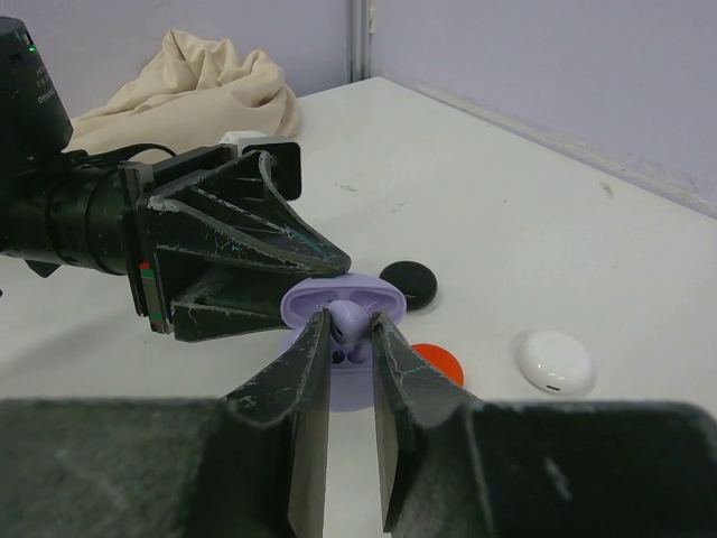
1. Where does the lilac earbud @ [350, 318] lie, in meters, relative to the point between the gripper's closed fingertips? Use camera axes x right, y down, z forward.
-0.001, 0.000, -0.001
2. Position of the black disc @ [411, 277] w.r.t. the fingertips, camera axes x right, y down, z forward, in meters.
0.046, -0.011, 0.210
